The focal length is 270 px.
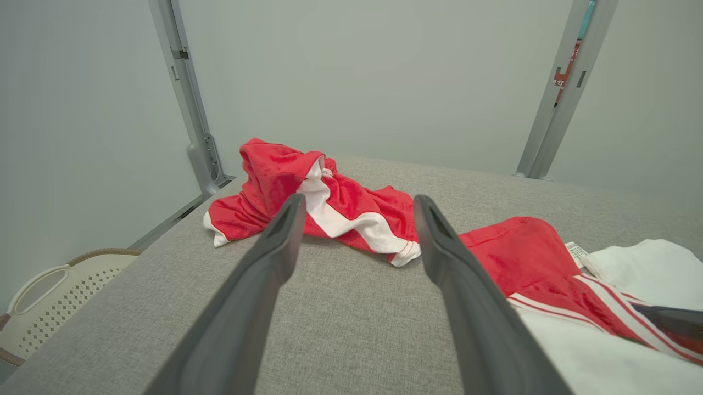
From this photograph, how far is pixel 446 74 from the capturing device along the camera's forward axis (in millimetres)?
620

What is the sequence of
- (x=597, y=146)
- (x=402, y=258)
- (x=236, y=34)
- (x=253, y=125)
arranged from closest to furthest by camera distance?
(x=402, y=258) < (x=597, y=146) < (x=236, y=34) < (x=253, y=125)

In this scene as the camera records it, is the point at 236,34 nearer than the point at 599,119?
No

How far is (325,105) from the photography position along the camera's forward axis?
0.74 metres

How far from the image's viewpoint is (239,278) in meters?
0.07

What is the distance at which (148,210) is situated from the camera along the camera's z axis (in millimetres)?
693

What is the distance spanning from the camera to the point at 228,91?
2.592ft

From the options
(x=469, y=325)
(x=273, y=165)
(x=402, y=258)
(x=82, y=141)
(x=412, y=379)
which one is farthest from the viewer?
(x=82, y=141)

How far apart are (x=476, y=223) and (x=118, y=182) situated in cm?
74.4

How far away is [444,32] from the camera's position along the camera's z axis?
0.58 meters

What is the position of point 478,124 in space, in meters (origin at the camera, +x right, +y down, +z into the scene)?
(0.316, -0.162, 0.657)

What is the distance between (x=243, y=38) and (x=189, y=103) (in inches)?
10.69

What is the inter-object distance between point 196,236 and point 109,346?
4.91 inches

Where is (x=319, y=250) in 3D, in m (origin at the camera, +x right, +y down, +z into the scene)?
(-0.030, 0.061, 0.271)

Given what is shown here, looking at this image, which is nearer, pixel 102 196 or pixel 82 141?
pixel 82 141

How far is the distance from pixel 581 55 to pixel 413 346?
68.0 centimetres

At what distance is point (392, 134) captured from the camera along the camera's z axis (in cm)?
72.7

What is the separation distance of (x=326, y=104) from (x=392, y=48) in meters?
0.22

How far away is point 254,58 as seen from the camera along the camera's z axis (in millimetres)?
719

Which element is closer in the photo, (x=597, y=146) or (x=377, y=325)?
(x=377, y=325)

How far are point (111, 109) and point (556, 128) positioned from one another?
1001 mm

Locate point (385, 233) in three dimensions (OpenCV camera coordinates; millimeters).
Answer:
(35, 42, 260)

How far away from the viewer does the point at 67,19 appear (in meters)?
0.45
